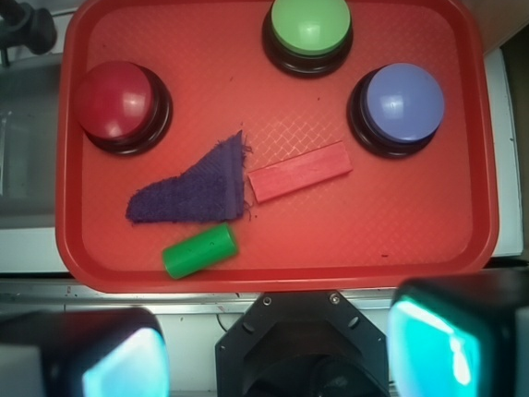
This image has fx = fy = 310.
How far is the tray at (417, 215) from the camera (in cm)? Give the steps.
Actual span ≈ 40.5 cm
Edges: (59, 141), (491, 141)
Span in pixels = 491 - 59 = 432 px
Distance = focal length × actual span / span in pixels = 310 × 40.5 / 432 = 29.1 cm
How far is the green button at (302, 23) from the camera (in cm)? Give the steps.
Actual span ≈ 6.9 cm
Edges: (272, 23), (350, 23)
Span in pixels = 350 - 272 = 78 px
Distance = focal length × actual span / span in pixels = 310 × 6.9 / 78 = 27.4 cm
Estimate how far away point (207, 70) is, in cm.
28.7
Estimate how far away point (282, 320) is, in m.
0.270
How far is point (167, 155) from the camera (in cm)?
28.2
